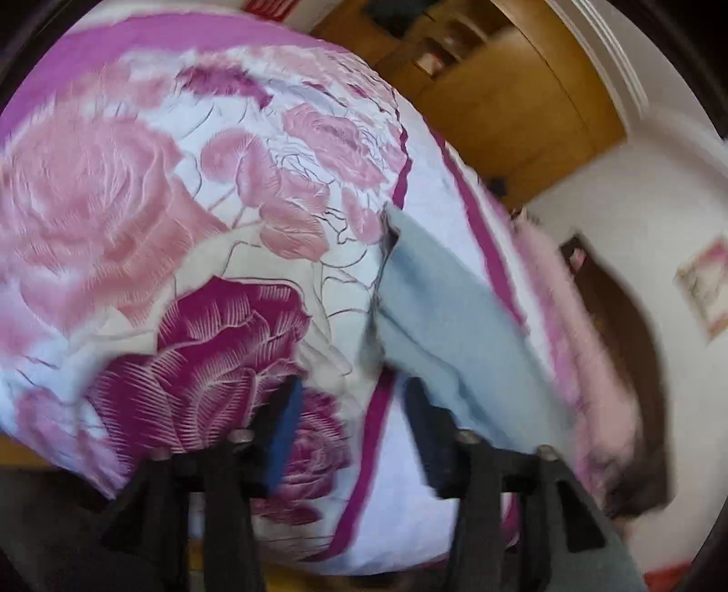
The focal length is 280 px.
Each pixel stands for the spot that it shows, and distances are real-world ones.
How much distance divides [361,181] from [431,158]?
397 millimetres

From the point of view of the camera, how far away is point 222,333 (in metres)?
0.096

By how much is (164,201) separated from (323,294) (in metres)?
0.087

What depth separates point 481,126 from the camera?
79.09 inches

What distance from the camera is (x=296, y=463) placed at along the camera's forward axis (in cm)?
10.2

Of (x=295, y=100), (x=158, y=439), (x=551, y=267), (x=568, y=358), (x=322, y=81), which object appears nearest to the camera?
(x=158, y=439)

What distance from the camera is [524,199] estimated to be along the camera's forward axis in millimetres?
2449

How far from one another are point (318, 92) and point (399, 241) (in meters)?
0.216

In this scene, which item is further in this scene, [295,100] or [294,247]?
[295,100]

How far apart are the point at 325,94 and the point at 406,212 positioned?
0.184 metres

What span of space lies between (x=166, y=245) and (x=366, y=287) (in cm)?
11.0

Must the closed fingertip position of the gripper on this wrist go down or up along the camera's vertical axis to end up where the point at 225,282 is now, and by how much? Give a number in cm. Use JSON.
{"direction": "up", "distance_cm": 4.6}

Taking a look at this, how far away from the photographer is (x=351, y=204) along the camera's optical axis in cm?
18.6

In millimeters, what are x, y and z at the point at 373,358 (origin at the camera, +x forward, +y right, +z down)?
(147, 12, 24)

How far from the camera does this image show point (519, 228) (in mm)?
1449

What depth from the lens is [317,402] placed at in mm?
117

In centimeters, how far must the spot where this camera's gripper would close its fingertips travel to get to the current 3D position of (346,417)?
1.6

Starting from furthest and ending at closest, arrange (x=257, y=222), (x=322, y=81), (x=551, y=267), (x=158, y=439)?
(x=551, y=267) → (x=322, y=81) → (x=257, y=222) → (x=158, y=439)

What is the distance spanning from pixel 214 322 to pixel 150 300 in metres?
0.026

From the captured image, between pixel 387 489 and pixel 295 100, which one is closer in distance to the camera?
pixel 387 489

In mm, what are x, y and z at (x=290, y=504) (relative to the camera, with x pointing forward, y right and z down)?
(95, -25, 80)

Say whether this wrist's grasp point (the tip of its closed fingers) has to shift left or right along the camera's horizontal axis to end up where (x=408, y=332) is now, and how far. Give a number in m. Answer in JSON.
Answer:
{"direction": "right", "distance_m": 0.036}

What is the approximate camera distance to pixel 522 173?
7.362 ft

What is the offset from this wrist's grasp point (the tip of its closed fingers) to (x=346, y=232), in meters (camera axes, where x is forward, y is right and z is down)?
(0.037, -0.003, -0.084)

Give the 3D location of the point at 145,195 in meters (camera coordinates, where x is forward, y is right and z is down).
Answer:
(0.086, -0.086, -0.049)

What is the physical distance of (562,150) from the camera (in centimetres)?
188.9

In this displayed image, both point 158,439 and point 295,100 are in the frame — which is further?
point 295,100
